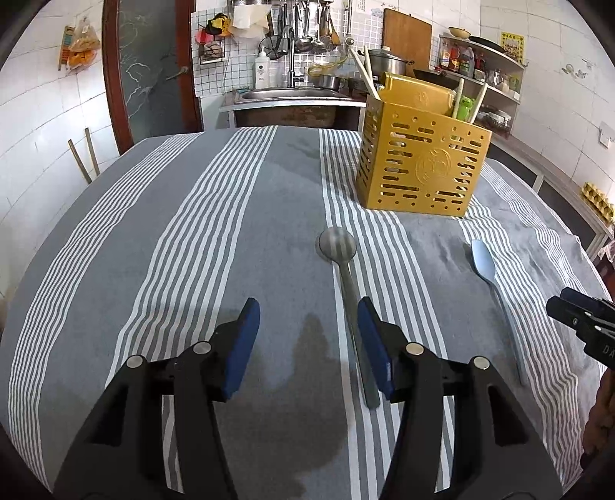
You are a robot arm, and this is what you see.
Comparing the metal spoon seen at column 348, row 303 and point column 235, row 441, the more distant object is the metal spoon seen at column 348, row 303.
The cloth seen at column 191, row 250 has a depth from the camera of 21.2 centimeters.
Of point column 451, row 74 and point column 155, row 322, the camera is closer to point column 155, row 322.
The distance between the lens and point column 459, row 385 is 6.1 centimeters.
